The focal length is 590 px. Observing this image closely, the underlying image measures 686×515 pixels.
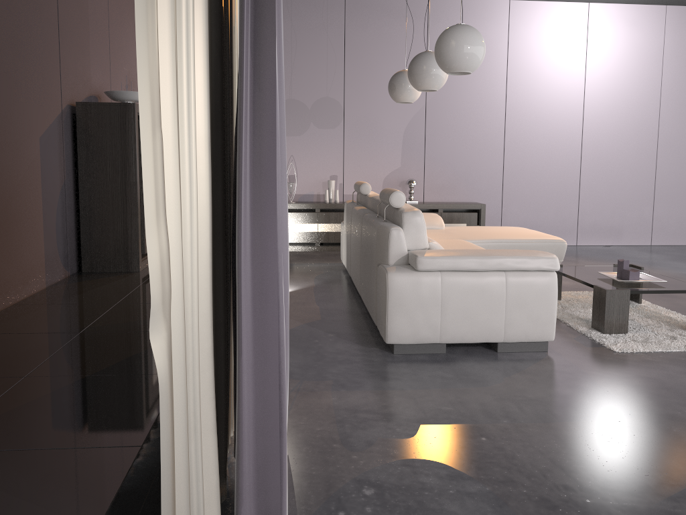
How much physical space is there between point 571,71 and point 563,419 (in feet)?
19.6

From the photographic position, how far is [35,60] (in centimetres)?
320

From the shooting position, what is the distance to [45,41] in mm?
3325

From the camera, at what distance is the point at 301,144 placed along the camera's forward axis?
282 inches

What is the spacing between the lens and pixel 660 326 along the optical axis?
3.74m

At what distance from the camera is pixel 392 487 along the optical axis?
186 centimetres

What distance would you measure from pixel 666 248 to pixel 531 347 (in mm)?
5197

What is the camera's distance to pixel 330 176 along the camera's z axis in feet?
23.7

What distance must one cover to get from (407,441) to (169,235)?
142 centimetres

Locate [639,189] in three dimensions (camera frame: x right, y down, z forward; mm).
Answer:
(3782, -493, 7570)

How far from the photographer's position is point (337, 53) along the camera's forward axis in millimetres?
7073

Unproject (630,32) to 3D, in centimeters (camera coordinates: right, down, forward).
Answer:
(356, -242, 735)

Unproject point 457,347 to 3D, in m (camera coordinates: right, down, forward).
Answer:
(0.64, 0.66, 3.30)

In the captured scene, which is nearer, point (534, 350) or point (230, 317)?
point (230, 317)

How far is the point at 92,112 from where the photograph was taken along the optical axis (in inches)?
146

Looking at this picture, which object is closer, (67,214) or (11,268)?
(11,268)

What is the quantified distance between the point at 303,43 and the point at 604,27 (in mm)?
3711

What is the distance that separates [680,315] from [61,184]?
13.4 ft

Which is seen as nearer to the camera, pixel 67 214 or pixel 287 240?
pixel 287 240

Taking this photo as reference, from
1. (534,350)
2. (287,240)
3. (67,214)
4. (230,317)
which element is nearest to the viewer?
(287,240)

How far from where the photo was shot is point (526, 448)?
2.12 metres

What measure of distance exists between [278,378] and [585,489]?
1.06 meters

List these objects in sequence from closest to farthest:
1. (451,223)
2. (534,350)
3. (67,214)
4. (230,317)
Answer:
(230,317) < (534,350) < (67,214) < (451,223)
